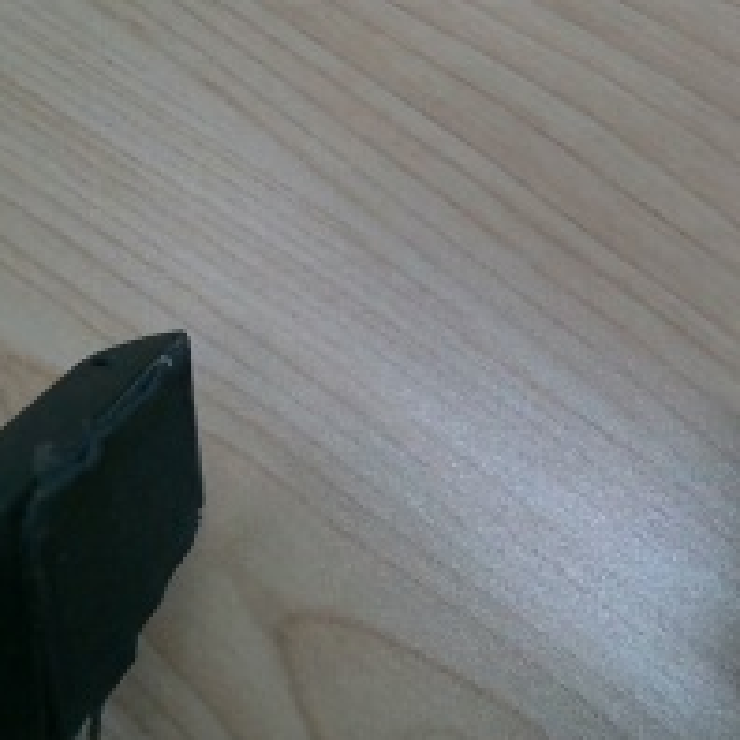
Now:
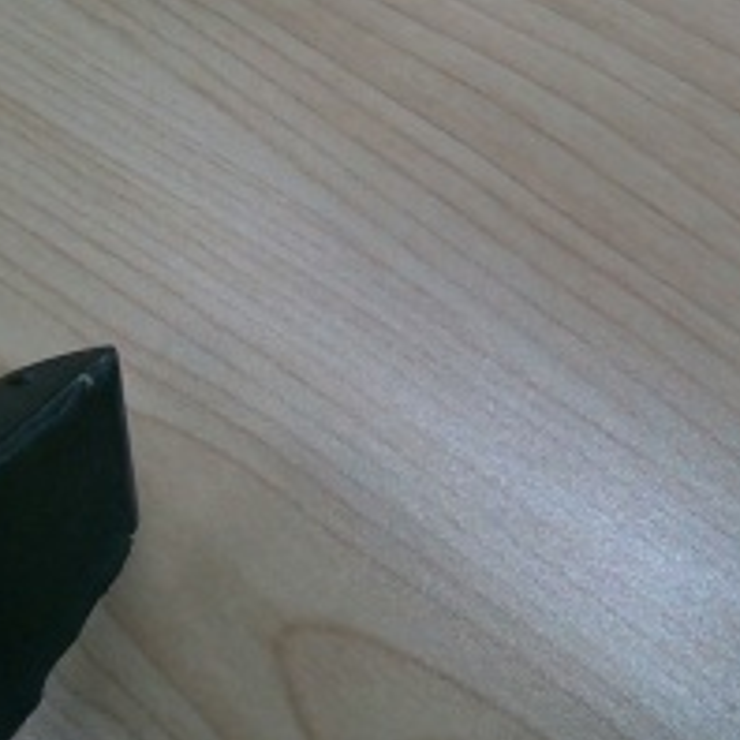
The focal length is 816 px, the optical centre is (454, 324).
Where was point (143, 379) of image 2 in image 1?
hidden
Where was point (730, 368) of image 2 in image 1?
[728, 373]
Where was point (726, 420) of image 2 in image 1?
[723, 424]
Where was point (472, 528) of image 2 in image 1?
[473, 525]
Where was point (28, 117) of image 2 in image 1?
[38, 107]
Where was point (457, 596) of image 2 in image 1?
[457, 590]
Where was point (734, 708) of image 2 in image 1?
[724, 704]
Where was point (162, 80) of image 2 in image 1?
[173, 74]
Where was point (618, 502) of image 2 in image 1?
[616, 502]
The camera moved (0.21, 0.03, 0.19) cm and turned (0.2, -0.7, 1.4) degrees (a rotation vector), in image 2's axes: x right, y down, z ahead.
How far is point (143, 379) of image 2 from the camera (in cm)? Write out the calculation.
Match in image 1: hidden, so can't triangulate
Depth by eye ≈ 11.7 cm
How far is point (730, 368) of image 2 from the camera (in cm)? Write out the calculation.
Match in image 1: (728, 373)
Lens distortion: small
Corrected for the turn = (728, 373) rotated by (-0.2, 0.7, -1.4) degrees = (740, 369)
Parallax in x = 740 - 730 = 10 px
Pixels from centre = 740 - 454 = 286 px
Depth = (focal length · move right - pixels from centre · move ahead) / parallax = (816 · 0.21 - 286 · 0.19) / 10 = (171.36 - 54.34) / 10 = 117.02 / 10 = 11.7 cm
